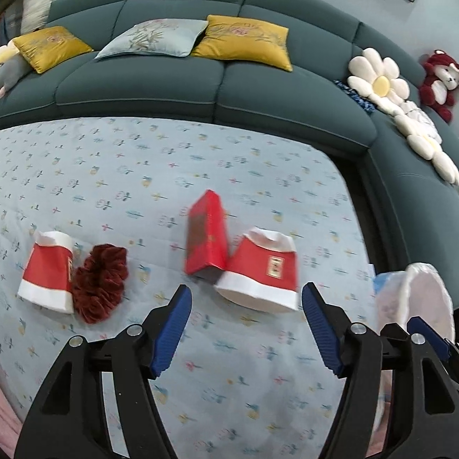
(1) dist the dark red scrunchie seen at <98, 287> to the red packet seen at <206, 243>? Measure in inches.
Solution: I get 5.0 in.
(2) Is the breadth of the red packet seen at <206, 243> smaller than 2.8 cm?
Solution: No
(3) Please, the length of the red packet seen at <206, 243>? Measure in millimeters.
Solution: It's 100 mm long.
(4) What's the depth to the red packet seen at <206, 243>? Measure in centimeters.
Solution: Depth: 21.5 cm.
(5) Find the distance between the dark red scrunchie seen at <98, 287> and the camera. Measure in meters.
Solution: I'd estimate 0.181 m.
